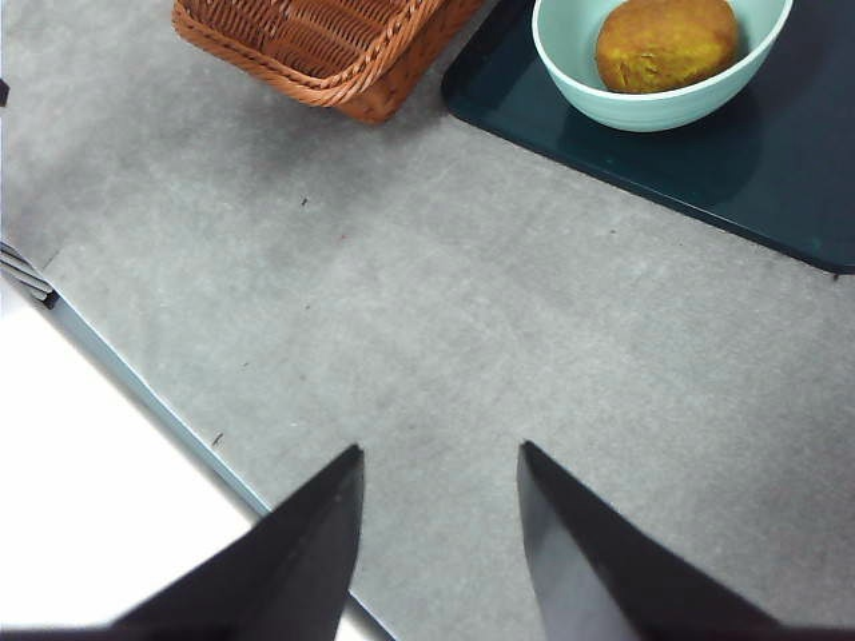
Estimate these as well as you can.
<question>Aligning with the bread roll near (667, 44). Lateral correction? Vertical correction? Give it in centimeters.</question>
<answer>right 11.3, up 9.0</answer>
<question>In the wrist view, how should the gripper be shifted to sit in line with the bowl near (628, 108)? Give it in centimeters.</question>
<answer>right 9.2, up 6.1</answer>
<question>gripper pushed 51cm where it points... still short of the bread roll near (667, 44)? Reply YES or NO.</question>
<answer>NO</answer>
<question>What forward advance puts the fingertips level with the bowl near (628, 108)? Give it in centimeters.</question>
<answer>20.5</answer>
